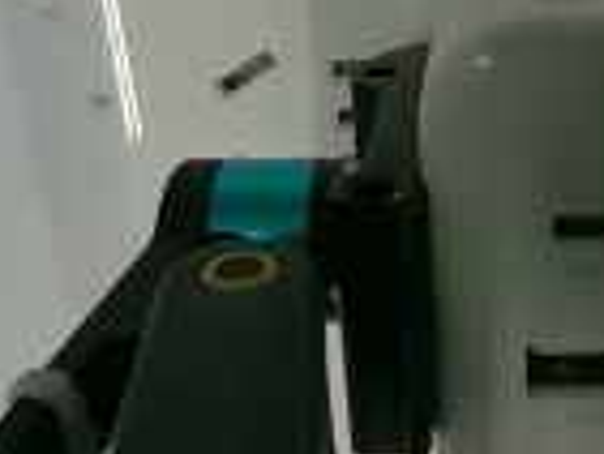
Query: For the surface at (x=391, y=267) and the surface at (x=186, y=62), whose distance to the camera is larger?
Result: Probably the surface at (x=186, y=62).
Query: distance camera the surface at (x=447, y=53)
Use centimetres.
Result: I'd say 7.3 centimetres.
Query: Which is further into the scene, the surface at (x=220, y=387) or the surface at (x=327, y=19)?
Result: The surface at (x=327, y=19) is the farther one.
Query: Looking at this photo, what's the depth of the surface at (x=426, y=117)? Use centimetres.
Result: That's 7.6 centimetres.
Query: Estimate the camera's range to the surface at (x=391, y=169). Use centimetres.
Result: Its depth is about 8.2 centimetres.
